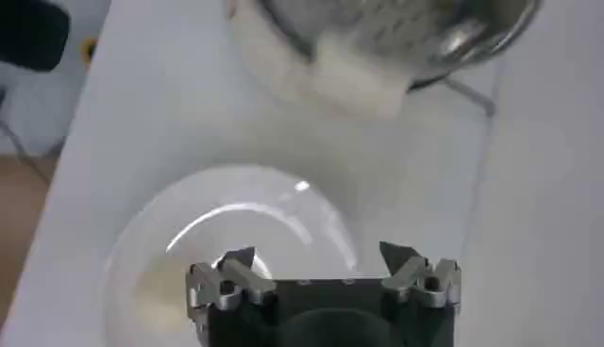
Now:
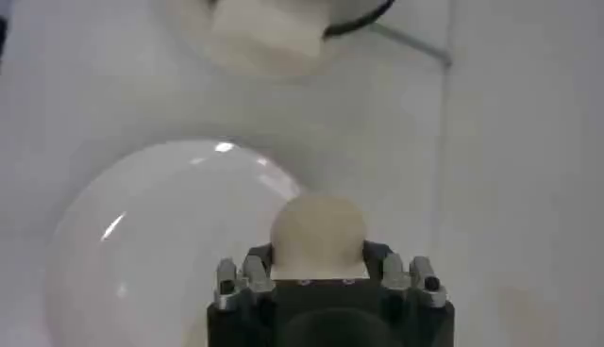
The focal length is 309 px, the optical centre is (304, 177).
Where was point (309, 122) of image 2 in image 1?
[354, 156]
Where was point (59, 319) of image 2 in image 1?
[111, 322]
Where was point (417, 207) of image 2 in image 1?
[446, 249]
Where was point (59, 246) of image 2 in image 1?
[119, 254]
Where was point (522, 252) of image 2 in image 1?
[551, 312]
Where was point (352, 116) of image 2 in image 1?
[395, 154]
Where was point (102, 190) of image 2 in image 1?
[162, 206]
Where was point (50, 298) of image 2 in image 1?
[105, 302]
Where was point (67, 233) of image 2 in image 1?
[127, 243]
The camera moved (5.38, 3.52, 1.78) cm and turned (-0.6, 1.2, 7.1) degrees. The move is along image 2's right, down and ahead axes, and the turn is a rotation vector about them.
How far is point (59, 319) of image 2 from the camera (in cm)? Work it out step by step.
Same point in image 1: (111, 322)
Lens distortion: small
Corrected for the turn = (111, 322) rotated by (0.6, -1.2, -7.1) degrees = (122, 343)
Parallax in x = 122 - 59 = 63 px
Pixels from centre = 122 - 304 = -182 px
Depth = (focal length · move right - pixels from centre · move ahead) / parallax = (309 · 5.38 - (-182) · 1.78) / 63 = (1662.42 - (-323.96)) / 63 = 1986.38 / 63 = 31.5 cm
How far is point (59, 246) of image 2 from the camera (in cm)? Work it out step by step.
Same point in image 1: (119, 254)
Lens distortion: small
Corrected for the turn = (119, 254) rotated by (0.6, -1.2, -7.1) degrees = (122, 274)
Parallax in x = 122 - 59 = 63 px
Pixels from centre = 122 - 304 = -182 px
Depth = (focal length · move right - pixels from centre · move ahead) / parallax = (309 · 5.38 - (-182) · 1.78) / 63 = (1662.42 - (-323.96)) / 63 = 1986.38 / 63 = 31.5 cm
